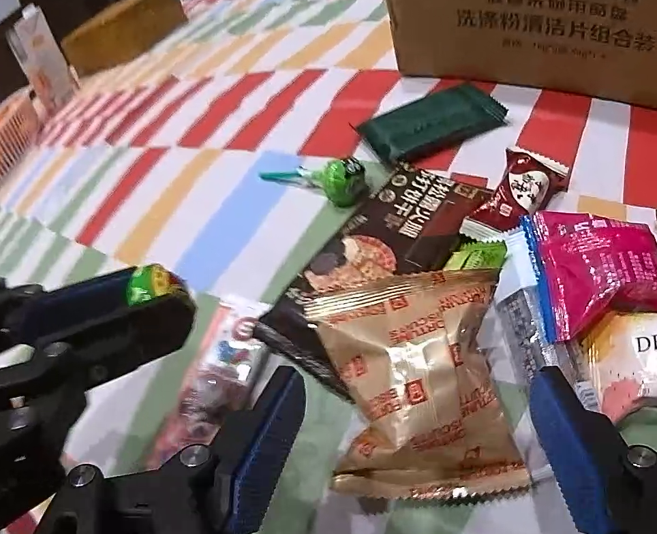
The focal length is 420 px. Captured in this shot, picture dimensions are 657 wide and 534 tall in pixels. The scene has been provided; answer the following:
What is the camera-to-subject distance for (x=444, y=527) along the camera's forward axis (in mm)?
122

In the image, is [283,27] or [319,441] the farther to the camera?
[283,27]

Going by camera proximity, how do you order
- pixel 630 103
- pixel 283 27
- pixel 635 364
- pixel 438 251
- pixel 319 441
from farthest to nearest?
1. pixel 283 27
2. pixel 630 103
3. pixel 438 251
4. pixel 319 441
5. pixel 635 364

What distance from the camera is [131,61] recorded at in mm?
603

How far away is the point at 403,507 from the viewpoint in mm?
131

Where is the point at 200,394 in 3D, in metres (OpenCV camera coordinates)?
(-0.058, 0.055, 0.174)

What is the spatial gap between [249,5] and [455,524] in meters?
0.716

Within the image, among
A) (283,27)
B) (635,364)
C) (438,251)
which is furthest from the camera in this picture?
(283,27)

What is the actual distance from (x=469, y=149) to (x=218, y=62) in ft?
1.124

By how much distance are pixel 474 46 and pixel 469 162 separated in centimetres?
9.7

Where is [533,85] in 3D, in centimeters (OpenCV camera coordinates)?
(13.9, -12.9, 24.9)

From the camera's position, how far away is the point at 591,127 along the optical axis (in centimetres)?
21.4

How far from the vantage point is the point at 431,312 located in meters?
0.128

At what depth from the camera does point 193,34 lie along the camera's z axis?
572mm

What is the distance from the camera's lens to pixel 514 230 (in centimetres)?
16.9

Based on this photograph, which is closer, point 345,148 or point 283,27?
point 345,148

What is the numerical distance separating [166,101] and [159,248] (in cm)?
23.8

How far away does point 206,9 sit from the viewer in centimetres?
68.4

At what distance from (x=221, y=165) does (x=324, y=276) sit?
0.154 m

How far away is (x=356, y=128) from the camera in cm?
25.8

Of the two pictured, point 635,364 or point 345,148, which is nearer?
point 635,364

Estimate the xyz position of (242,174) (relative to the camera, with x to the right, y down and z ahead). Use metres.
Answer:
(-0.059, -0.061, 0.276)

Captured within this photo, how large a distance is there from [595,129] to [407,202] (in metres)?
0.138
